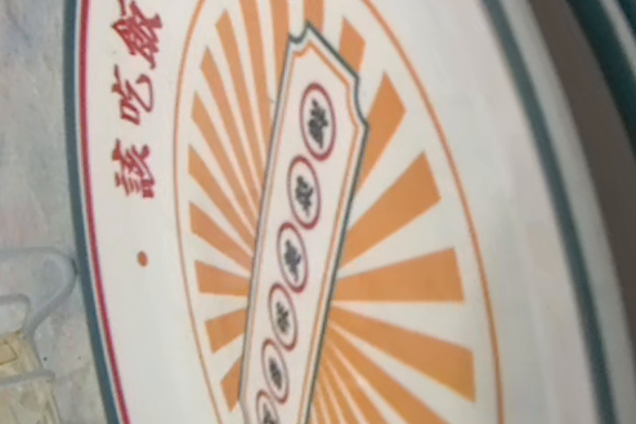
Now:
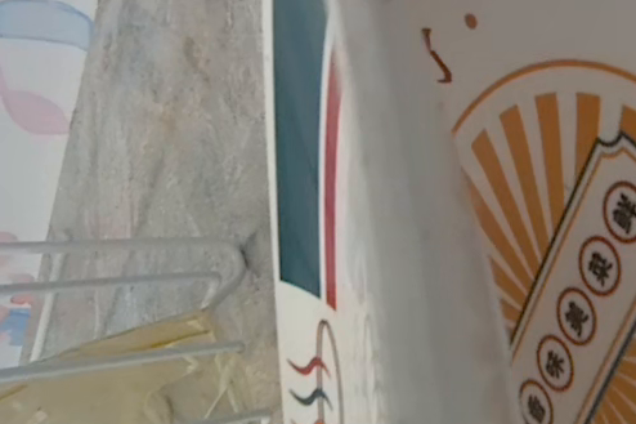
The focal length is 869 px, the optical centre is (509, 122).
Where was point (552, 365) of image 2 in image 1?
[281, 319]
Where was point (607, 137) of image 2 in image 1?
[296, 31]
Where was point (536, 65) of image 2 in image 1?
out of view
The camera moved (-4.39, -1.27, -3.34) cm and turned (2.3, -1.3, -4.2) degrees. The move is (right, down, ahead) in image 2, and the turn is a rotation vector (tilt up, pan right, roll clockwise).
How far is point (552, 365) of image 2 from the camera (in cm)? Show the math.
In image 1: (281, 319)
Lens distortion: small, but non-square pixels can throw off triangulation
Depth by eye ≈ 17.7 cm
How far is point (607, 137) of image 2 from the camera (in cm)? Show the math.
In image 1: (296, 31)
Lens distortion: small
Without the rotation = (296, 31) rotated by (-2.3, 1.3, 4.2) degrees = (323, 52)
Shift in x = 323 − 607 = -284 px
Pixels from centre = 323 − 509 = -186 px
Depth = (focal length × move right − pixels from centre × move ahead) / shift = (869 × (-4.39) − (-186) × (-3.34)) / (-284) = (-3814.91 − 621.24) / (-284) = -4436.15 / (-284) = 15.6 cm
